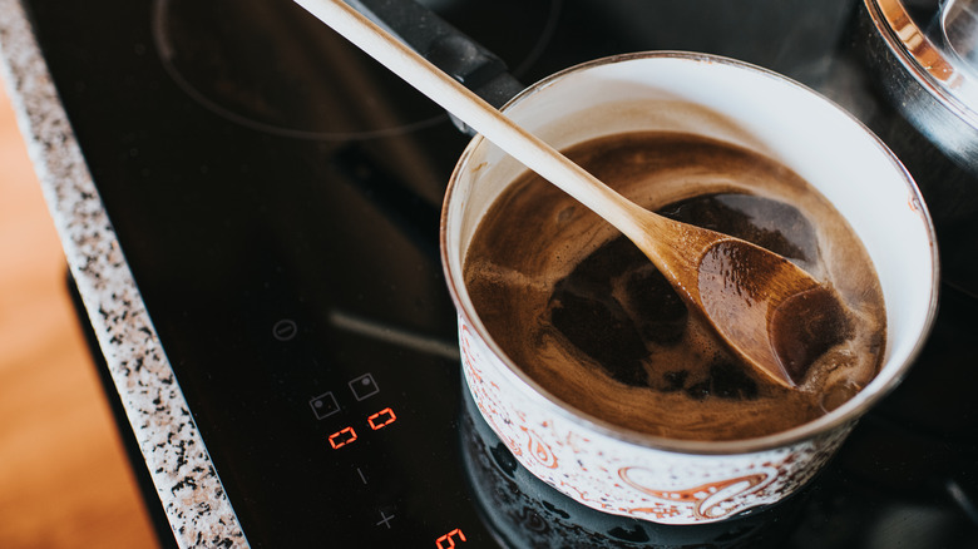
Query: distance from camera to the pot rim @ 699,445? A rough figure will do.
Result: The pot rim @ 699,445 sits about 37 cm away.
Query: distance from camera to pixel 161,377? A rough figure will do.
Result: Pixel 161,377 sits about 49 cm away.
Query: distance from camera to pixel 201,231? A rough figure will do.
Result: Pixel 201,231 sits about 53 cm away.
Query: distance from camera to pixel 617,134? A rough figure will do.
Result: Pixel 617,134 sits about 52 cm away.
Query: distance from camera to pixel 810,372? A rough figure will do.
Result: Pixel 810,372 sits about 45 cm away.
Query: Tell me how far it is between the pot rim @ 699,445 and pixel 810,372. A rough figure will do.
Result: Roughly 9 cm in a straight line.
